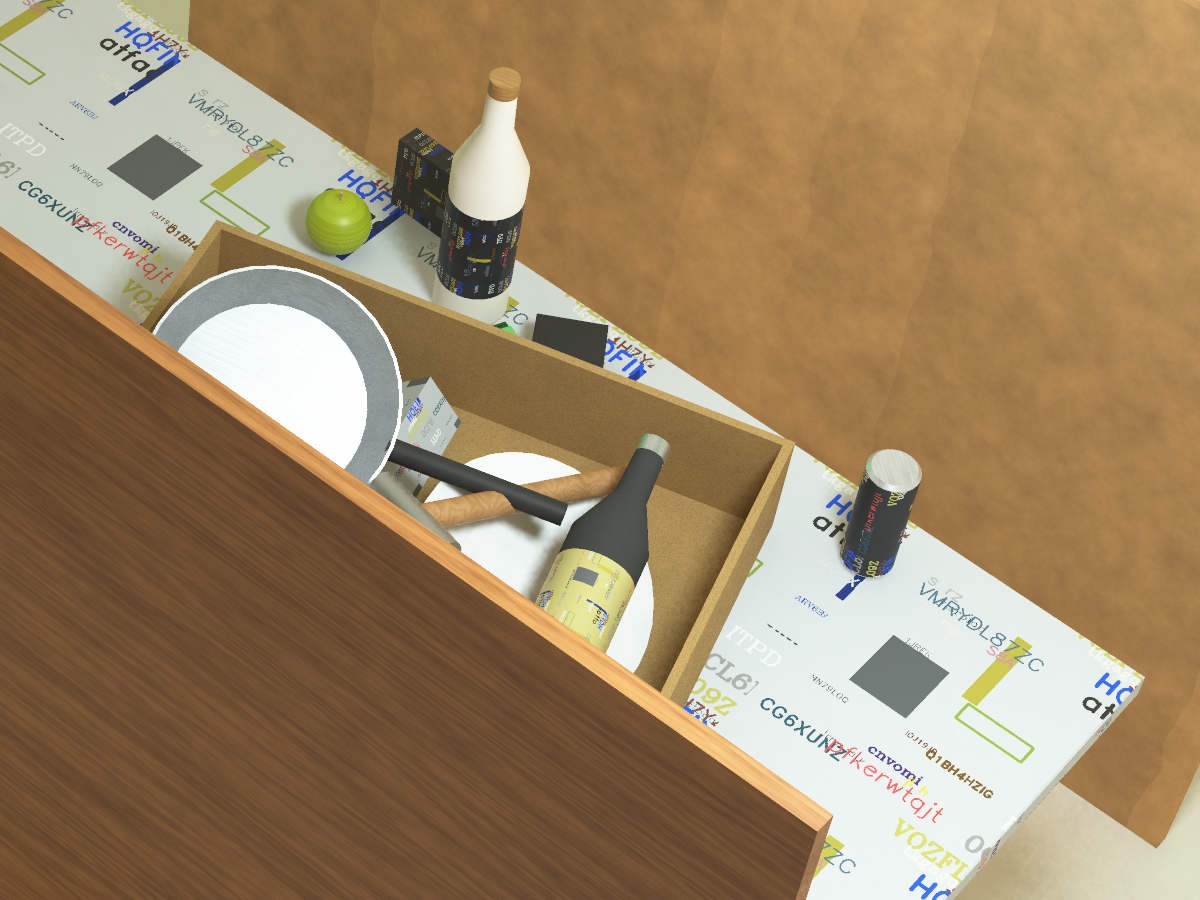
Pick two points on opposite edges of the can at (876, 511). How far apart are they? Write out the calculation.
Real size ≈ 5.1 cm
Opposite edges: (854, 505), (906, 521)
Size in pixels = √((906 - 854)² + (521 - 505)²) = 54 px
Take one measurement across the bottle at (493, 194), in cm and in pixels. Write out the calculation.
Real size ≈ 7.4 cm
Opposite edges: (448, 187), (524, 200)
Size in pixels = √((524 - 448)² + (200 - 187)²) = 77 px
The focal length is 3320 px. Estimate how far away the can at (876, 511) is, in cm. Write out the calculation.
Depth = focal length × real size / size in pixels = 3320 × 5.1 / 54 = 313.6 cm
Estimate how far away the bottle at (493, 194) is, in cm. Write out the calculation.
Depth = focal length × real size / size in pixels = 3320 × 7.4 / 77 = 319.1 cm
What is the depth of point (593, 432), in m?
3.191
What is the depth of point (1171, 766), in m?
3.677
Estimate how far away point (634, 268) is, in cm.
379.0
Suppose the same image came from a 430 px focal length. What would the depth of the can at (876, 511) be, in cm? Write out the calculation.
Depth = focal length × real size / size in pixels = 430 × 5.1 / 54 = 40.6 cm
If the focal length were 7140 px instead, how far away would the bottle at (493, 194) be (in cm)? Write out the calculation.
Depth = focal length × real size / size in pixels = 7140 × 7.4 / 77 = 686.2 cm
